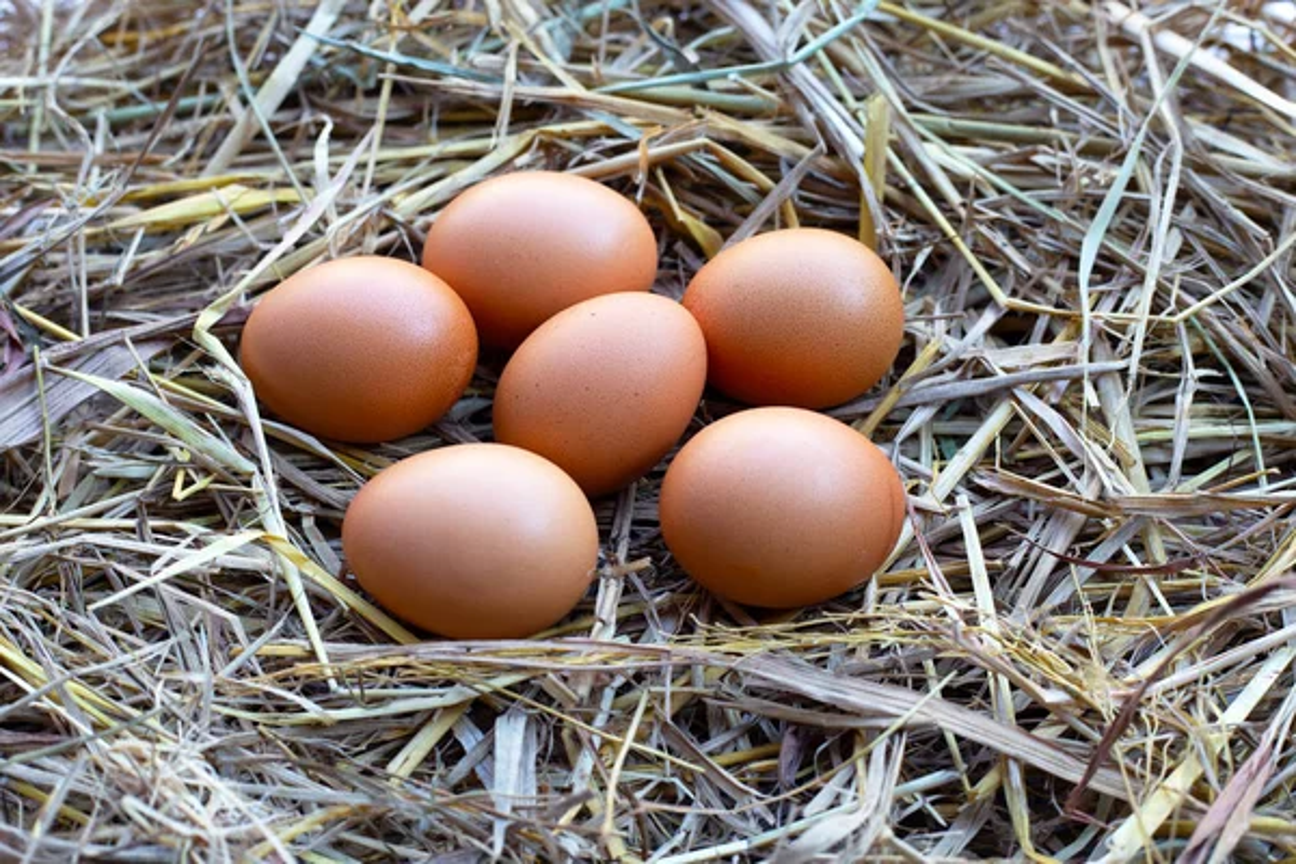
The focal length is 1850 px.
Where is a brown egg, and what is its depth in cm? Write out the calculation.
Location: (474, 541)
Opposite edges: (342, 532), (597, 551)
Apparent size = sqrt((597 - 342)^2 + (551 - 532)^2) = 256 px
Actual size ≈ 5.6 cm
Depth = focal length * actual size / apparent size = 1850 * 5.6 / 256 = 40.5 cm
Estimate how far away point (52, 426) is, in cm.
45.0
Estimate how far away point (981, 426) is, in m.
0.458
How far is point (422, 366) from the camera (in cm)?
44.0
